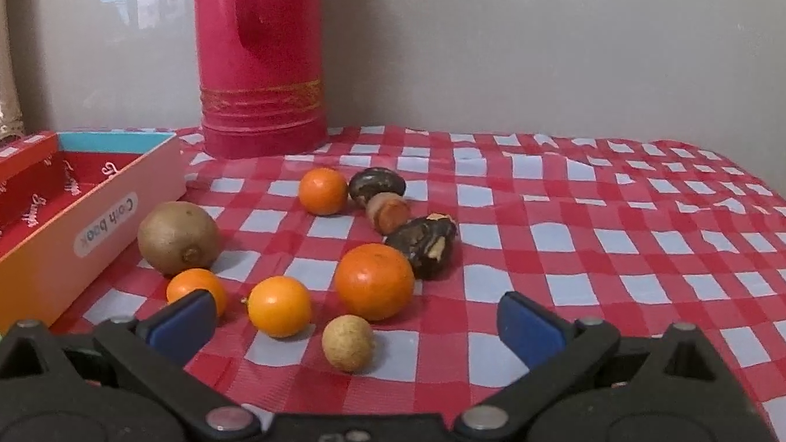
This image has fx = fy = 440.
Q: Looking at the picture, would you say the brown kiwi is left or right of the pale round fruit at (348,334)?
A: Left.
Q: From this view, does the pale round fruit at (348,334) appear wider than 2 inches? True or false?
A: False.
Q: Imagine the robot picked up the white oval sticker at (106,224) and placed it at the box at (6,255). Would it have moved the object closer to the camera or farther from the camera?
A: Closer.
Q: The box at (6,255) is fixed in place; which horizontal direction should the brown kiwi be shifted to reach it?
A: Left.
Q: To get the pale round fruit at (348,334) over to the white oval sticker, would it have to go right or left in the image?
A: Left.
